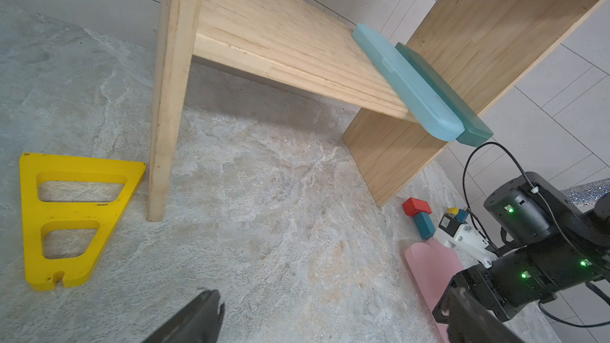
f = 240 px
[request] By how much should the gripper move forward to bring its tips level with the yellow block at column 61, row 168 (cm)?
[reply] 15.1
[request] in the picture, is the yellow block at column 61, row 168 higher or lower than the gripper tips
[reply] Higher.
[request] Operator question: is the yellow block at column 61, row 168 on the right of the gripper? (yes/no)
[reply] No.
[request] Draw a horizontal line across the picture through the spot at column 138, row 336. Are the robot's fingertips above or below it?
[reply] Above.
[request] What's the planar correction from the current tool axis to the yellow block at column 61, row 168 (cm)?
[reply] left: 27.4, down: 2.5
